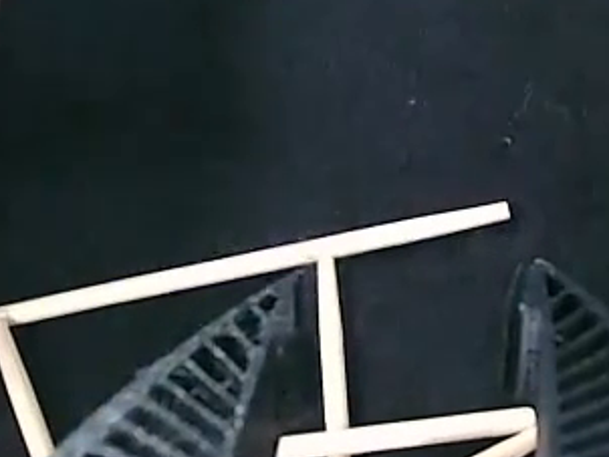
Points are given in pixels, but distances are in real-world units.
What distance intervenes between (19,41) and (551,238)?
0.171 metres

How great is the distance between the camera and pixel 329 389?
23.2 cm

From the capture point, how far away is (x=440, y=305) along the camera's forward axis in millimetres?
232

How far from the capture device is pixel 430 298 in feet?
0.764

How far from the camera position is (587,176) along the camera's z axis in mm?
233

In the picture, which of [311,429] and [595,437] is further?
[311,429]

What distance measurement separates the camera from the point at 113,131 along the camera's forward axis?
26.9 cm

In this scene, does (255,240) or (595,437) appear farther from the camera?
(255,240)

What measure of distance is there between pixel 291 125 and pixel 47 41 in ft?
0.274

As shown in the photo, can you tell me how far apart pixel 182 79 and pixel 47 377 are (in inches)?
3.56

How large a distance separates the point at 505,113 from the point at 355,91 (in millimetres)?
42

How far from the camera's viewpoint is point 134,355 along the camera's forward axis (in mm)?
249

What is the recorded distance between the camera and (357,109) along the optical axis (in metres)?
0.254

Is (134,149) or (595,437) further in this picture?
(134,149)

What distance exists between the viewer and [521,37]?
9.74 inches

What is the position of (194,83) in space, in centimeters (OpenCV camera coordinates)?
(-3.2, -4.2, 26.8)

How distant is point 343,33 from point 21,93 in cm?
9.8

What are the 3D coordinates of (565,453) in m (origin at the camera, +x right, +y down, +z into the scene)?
(0.028, 0.024, 0.096)

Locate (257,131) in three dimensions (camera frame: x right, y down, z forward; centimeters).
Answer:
(-1.3, -2.7, 25.8)

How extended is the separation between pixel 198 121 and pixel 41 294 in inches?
2.52

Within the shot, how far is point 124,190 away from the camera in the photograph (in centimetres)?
26.3
